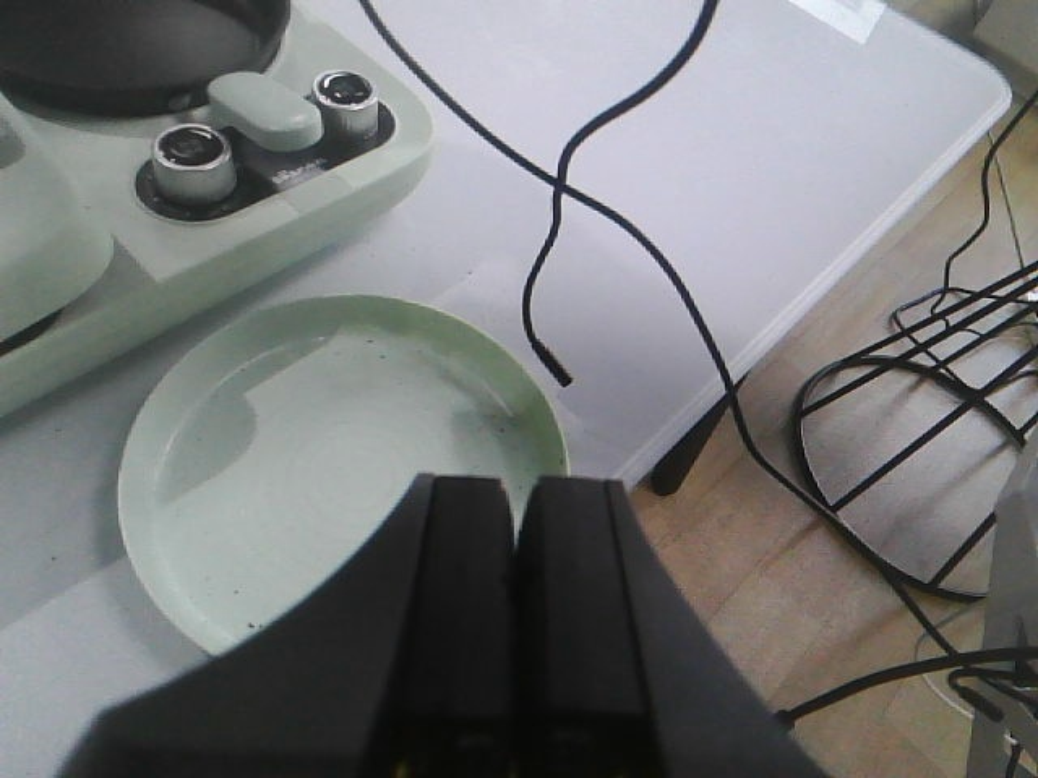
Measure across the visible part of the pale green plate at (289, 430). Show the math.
Physical size ≈ 18.2 cm
Edges: (124, 533), (511, 358)
Size in the image = √((511 − 124)² + (533 − 358)²) = 425 px
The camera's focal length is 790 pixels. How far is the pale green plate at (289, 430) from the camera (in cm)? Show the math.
Distance = focal length × physical size ÷ size in the image = 790 × 18.2 ÷ 425 = 33.8 cm
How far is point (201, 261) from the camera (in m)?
0.343
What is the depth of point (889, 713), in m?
1.142
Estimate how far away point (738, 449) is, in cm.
137.4
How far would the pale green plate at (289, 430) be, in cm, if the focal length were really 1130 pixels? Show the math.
Distance = focal length × physical size ÷ size in the image = 1130 × 18.2 ÷ 425 = 48.4 cm
